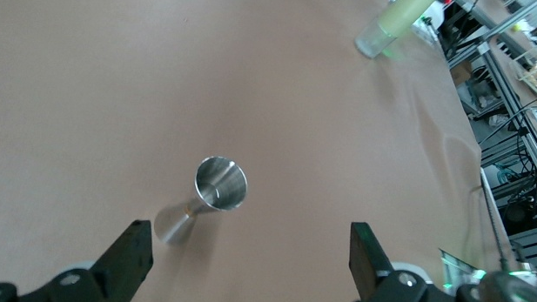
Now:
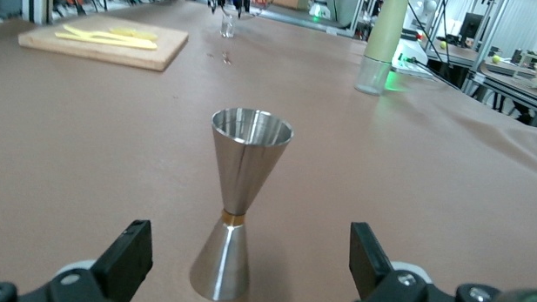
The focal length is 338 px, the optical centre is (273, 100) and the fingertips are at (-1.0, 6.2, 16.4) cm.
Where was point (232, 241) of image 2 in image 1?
[186, 223]
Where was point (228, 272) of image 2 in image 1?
[177, 234]
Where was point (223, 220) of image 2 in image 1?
[184, 210]
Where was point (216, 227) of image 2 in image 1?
[179, 208]
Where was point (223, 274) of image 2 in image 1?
[173, 233]
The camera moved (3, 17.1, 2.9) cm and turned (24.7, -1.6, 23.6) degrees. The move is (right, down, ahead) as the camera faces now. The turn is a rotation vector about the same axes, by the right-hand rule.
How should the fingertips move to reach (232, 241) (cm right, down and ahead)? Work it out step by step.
Same point in image 1: (186, 223)
Lens distortion: small
Without the rotation = (186, 223) rotated by (-24.7, 1.6, -23.6) degrees = (280, 465)
Disparity in y = 465 - 241 = 224 px
Pixels from centre = 465 - 100 = 365 px
Depth = (focal length * move down - pixels from centre * move ahead) / disparity = (338 * 17.1 - 365 * 2.9) / 224 = (5779.8 - 1058.5) / 224 = 4721.3 / 224 = 21.1 cm
Right of the camera = (x - centre x) * depth / focal length = (232 - 273) * 21.1 / 338 = -2.6 cm
Down from the camera = (y - centre y) * depth / focal length = (241 - 100) * 21.1 / 338 = 8.8 cm
From the fingertips = (right, down, depth) - fingertips = (-2.6, 8.8, 21.1) - (-1.0, 6.2, 16.4) = (-1.6, 2.6, 4.7) cm
Would the fingertips close on that exact spot? no
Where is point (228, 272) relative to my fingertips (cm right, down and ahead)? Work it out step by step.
Same point in image 1: (177, 234)
Lens distortion: small
Without the rotation = (177, 234) rotated by (-24.7, 1.6, -23.6) degrees = (275, 489)
Disparity in y = 489 - 272 = 217 px
Pixels from centre = 489 - 100 = 389 px
Depth = (focal length * move down - pixels from centre * move ahead) / disparity = (338 * 17.1 - 389 * 2.9) / 217 = (5779.8 - 1128.1) / 217 = 4651.7 / 217 = 21.4 cm
Right of the camera = (x - centre x) * depth / focal length = (228 - 273) * 21.4 / 338 = -2.8 cm
Down from the camera = (y - centre y) * depth / focal length = (272 - 100) * 21.4 / 338 = 10.9 cm
From the fingertips = (right, down, depth) - fingertips = (-2.8, 10.9, 21.4) - (-1.0, 6.2, 16.4) = (-1.8, 4.7, 5.0) cm
Would the fingertips close on that exact spot? no
